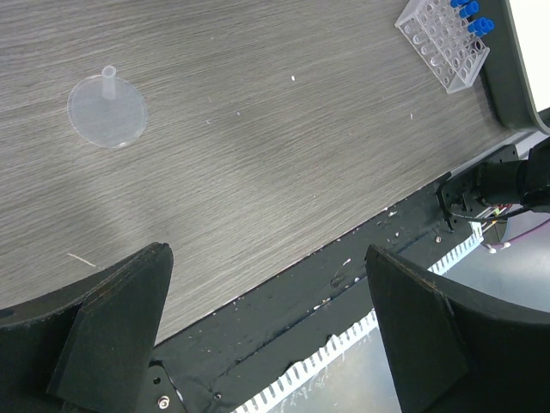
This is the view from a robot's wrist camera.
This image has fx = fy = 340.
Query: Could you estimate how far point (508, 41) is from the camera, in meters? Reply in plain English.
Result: From the lens, point (508, 41) is about 0.469 meters away.
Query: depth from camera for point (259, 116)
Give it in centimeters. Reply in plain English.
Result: Point (259, 116) sits 35.8 centimeters from the camera.
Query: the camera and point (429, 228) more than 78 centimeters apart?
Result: no
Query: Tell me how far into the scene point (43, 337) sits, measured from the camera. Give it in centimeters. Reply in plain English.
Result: Seen from the camera, point (43, 337) lies at a depth of 6.5 centimeters.
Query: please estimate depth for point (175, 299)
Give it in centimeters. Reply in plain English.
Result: Seen from the camera, point (175, 299) lies at a depth of 32.0 centimeters.
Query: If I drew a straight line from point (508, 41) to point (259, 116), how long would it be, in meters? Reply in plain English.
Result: Between point (508, 41) and point (259, 116), the distance is 0.388 meters.
